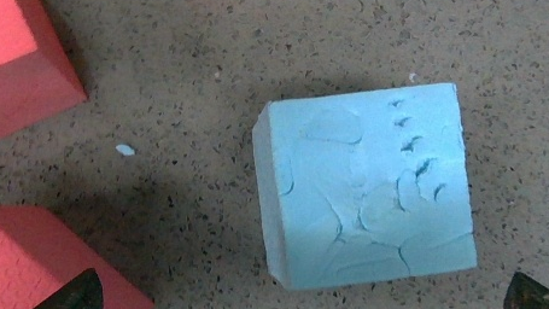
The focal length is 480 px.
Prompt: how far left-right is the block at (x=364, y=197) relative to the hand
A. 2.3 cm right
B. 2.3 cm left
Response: A

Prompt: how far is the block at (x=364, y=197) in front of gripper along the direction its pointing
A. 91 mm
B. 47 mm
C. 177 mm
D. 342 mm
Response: B

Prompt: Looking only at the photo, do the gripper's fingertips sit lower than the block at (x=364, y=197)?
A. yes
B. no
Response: A

